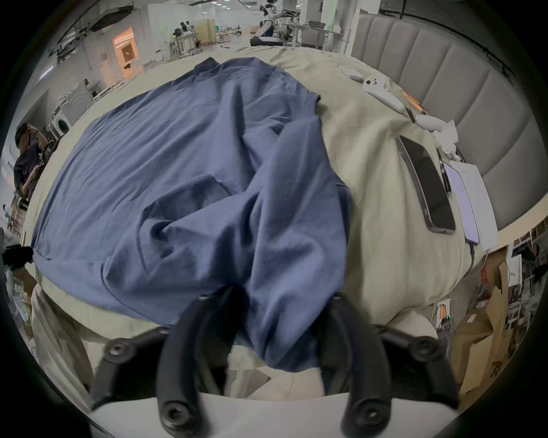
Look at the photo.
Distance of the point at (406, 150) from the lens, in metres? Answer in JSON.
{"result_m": 0.178}

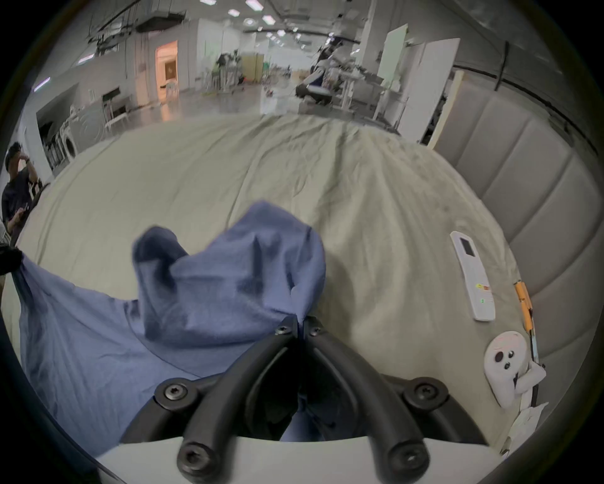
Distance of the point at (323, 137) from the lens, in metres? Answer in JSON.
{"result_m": 0.358}

